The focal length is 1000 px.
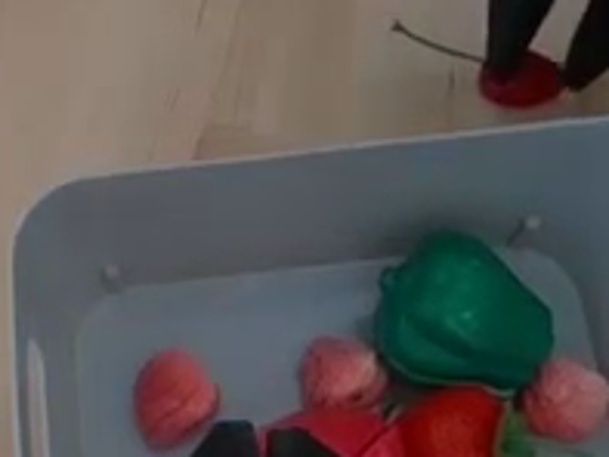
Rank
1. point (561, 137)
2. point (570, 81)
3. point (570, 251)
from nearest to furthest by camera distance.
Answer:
1. point (561, 137)
2. point (570, 251)
3. point (570, 81)

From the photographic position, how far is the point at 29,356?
11.41 inches

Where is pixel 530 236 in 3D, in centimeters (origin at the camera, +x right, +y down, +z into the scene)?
(7.7, 0.4, 36.4)

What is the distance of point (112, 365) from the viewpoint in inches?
13.55

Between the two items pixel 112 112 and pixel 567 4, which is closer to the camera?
pixel 112 112

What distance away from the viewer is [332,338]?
0.35 meters

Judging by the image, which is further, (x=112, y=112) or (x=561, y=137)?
(x=112, y=112)

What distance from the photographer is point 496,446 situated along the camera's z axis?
1.017 ft

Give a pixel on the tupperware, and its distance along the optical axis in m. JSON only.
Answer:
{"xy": [400, 387], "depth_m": 0.338}

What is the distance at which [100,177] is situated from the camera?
0.29 m

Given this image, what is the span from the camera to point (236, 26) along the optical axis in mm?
405

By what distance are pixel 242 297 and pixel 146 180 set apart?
7.9cm

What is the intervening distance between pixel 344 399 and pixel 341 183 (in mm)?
69

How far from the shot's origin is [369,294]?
0.36 meters

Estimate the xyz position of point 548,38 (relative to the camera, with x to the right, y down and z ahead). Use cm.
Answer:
(9.3, -7.3, 41.4)

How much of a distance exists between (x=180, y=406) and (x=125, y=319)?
0.04 m

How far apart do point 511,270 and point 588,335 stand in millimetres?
34

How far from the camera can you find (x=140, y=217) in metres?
0.31
